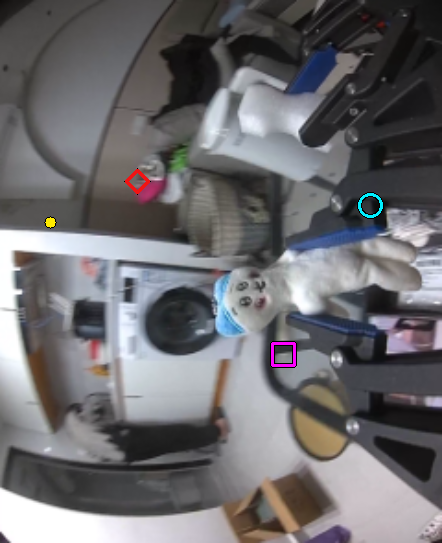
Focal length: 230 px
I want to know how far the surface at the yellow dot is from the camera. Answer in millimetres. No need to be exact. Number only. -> 1414
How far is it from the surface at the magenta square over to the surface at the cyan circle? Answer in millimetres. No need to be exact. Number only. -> 508
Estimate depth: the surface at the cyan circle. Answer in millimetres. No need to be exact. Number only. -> 63
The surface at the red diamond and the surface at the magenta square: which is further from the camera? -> surface at the red diamond
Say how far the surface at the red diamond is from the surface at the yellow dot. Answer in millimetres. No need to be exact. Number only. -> 779
